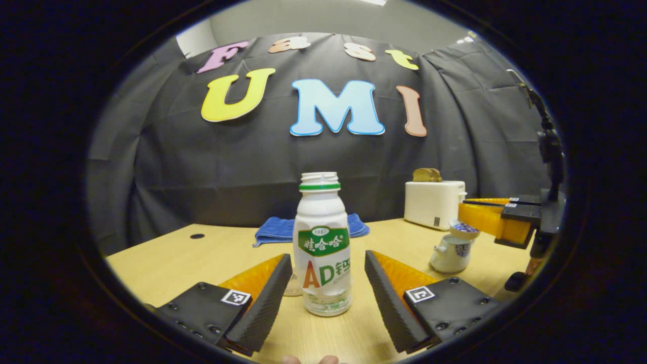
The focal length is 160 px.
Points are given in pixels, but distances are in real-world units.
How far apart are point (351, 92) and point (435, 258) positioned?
702 mm

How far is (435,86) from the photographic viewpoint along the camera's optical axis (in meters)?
0.614

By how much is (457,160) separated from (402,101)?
0.471 meters

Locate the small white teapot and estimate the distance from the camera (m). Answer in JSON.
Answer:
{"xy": [451, 251], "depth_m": 0.186}

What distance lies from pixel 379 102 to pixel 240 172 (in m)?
0.671

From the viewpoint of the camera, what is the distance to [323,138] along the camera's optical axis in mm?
590

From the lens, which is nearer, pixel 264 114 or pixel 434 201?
pixel 434 201

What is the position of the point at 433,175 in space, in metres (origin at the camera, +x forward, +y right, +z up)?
(0.476, 0.384, 0.037)

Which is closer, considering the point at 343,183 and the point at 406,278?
the point at 406,278

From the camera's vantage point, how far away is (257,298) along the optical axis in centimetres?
6.9

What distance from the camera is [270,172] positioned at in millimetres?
588

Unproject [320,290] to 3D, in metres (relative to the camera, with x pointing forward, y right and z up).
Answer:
(0.131, -0.004, -0.122)

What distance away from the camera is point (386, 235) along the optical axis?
42.9cm

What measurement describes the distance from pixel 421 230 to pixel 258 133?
0.707 m

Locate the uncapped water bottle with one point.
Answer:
(322,247)

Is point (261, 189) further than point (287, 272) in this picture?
Yes

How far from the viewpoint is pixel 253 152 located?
0.575 m

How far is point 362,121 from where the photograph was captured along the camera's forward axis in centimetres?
59.4

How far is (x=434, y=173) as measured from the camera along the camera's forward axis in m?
0.476

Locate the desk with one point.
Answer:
(167,263)
